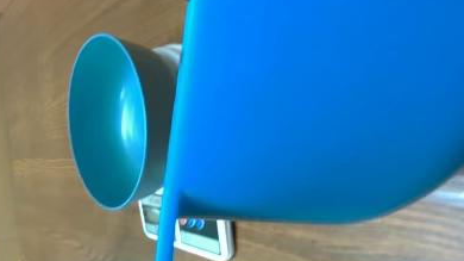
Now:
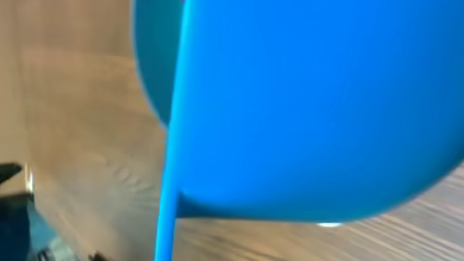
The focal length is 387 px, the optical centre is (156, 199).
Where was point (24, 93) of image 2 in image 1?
[16, 199]
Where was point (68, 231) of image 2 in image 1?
out of view
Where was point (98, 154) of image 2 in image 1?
[73, 240]
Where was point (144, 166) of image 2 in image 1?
[107, 243]
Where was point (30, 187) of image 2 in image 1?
out of view
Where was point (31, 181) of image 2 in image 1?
out of view
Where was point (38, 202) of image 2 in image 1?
out of view
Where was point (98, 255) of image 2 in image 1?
out of view
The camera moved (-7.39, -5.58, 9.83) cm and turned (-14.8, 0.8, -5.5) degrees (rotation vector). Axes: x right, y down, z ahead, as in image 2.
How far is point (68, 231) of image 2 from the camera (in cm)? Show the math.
Match in image 1: out of view, so can't triangulate
Depth by eye ≈ 89.0 cm
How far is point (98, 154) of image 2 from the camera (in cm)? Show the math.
Match in image 1: (73, 240)
Lens distortion: small
Corrected for the turn = (73, 240) rotated by (14.8, -0.8, 5.5) degrees = (68, 131)
Disparity in x = 68 − 98 = -30 px
Pixels from centre = 68 − 156 = -88 px
Depth = (focal length × move right − pixels from centre × move ahead) ÷ disparity = (387 × (-7.39) − (-88) × 9.83) ÷ (-30) = (-2859.93 − (-865.04)) ÷ (-30) = -1994.89 ÷ (-30) = 66.5 cm
